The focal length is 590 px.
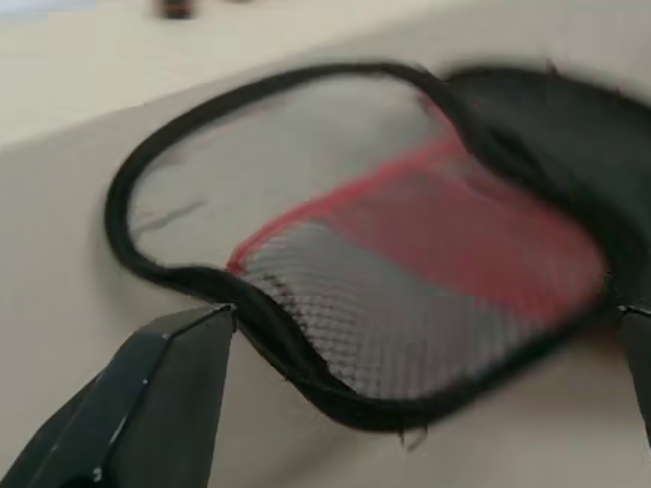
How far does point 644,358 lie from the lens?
0.09 meters

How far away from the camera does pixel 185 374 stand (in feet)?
0.26

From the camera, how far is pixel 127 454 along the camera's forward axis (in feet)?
0.21

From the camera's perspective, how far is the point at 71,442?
0.207 ft

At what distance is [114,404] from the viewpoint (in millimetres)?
67

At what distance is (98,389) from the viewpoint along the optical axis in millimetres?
70

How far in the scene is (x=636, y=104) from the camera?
34.9cm
